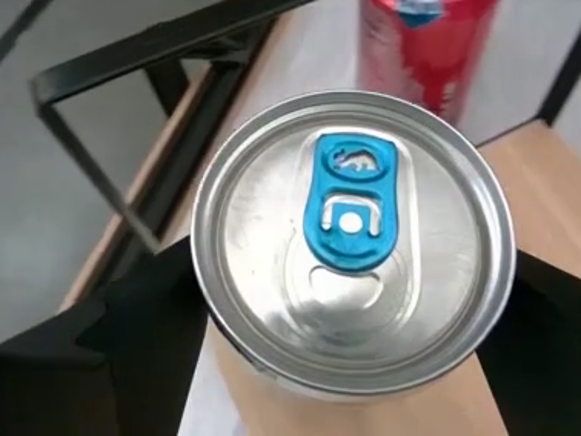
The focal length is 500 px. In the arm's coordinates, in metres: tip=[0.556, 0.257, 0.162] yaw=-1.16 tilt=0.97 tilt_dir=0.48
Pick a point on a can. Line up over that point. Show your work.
Can: pixel (352, 240)
Where the gripper would land: (327, 251)
Offset right in the image ≈ 0.005 m
Offset up in the image ≈ -0.011 m (measured in the arm's xy plane; from this camera angle, the point appears above the landing spot)
Image right, in the arm's axes = (cos(yaw), sin(yaw)) = (cos(-1.16), sin(-1.16)) = (0.399, -0.917)
Image up, in the arm's axes = (-sin(yaw), cos(yaw)) = (0.917, 0.399)
Move = offset right · image right + offset up · image up = 0.005 · (0.399, -0.917) + (-0.011) · (0.917, 0.399) = (-0.008, -0.009) m
Goal = tip + move = (0.556, 0.257) + (-0.008, -0.009) = (0.548, 0.248) m
Length of the move = √((-0.008)² + (-0.009)²) = 0.012 m
Already lined up (within 0.02 m)? 0.012 < 0.02, so yes
